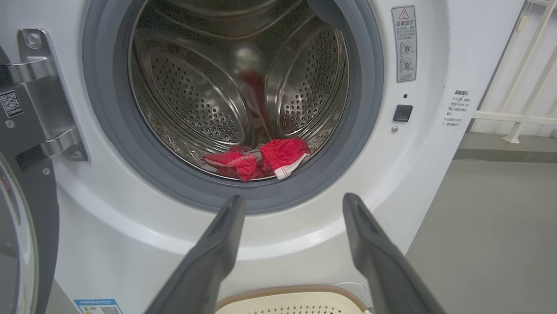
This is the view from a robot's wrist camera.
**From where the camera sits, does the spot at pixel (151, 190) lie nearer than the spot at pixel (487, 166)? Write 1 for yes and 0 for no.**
1

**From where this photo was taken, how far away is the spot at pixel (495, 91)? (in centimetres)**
141.9

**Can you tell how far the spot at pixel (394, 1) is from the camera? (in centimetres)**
26.4

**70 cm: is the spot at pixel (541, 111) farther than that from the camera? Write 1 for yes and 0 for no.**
1

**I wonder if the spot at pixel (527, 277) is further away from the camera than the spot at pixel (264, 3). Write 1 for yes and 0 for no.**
1

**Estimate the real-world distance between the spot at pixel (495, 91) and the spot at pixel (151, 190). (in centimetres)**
189.2

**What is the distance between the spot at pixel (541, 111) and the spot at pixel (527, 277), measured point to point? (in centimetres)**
136.2

